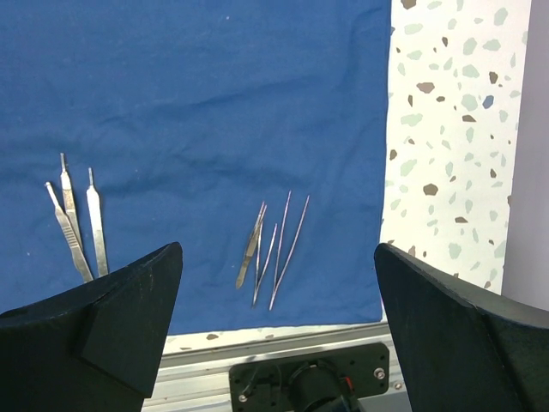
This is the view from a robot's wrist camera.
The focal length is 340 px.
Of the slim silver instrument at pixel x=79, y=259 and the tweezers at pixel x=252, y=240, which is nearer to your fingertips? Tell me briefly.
That's the tweezers.

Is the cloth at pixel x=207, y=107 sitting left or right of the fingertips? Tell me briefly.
Should be left.

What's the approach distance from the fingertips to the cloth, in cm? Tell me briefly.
Roughly 20.1cm.

